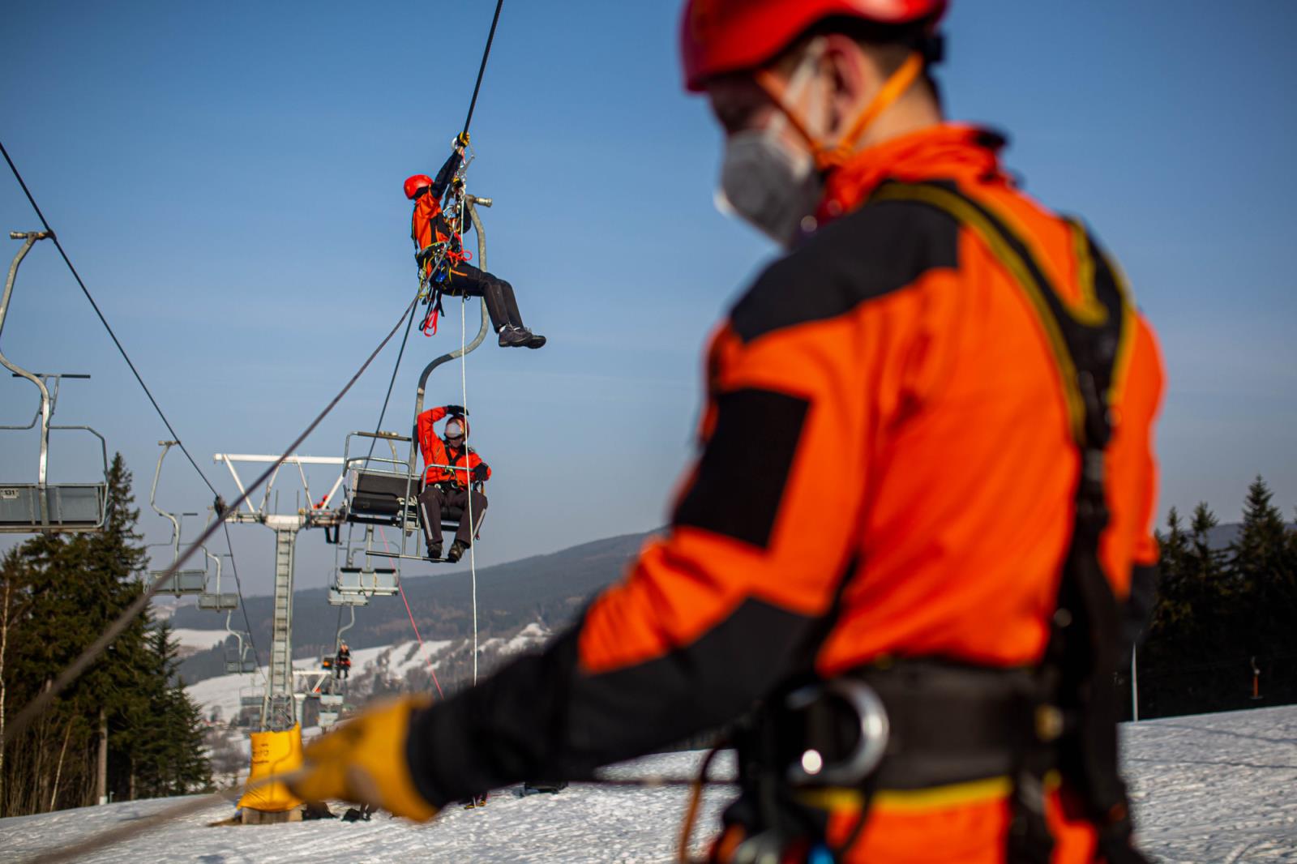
How far off is the yellow glove from whoever took this picture? I need it in m. Digits only.
1.3
What's the as-the-crow-flies distance from the metal carabiner located at [862, 747] to the spot at [972, 664]? I need it in m. Digits only.
0.1
If I drew a straight line from the spot at [856, 265] to the yellow glove located at [367, 762], how long would it be? I need it in m. Digits only.
0.5
what depth is the spot at [856, 265] at
I need it in m. Digits only.
1.2
Determine whether the metal carabiner located at [862, 747] is positioned at a distance of less than 0.86m from the camera. Reply YES or NO.
NO
depth from camera for the spot at [897, 695]
I need it in m. Digits only.
1.2
Camera-to-spot at [972, 664] range? I need it in m. Digits only.
1.2
How far into the scene is the spot at [1029, 659], counting from the camera? I need it in m. Digits only.
1.3
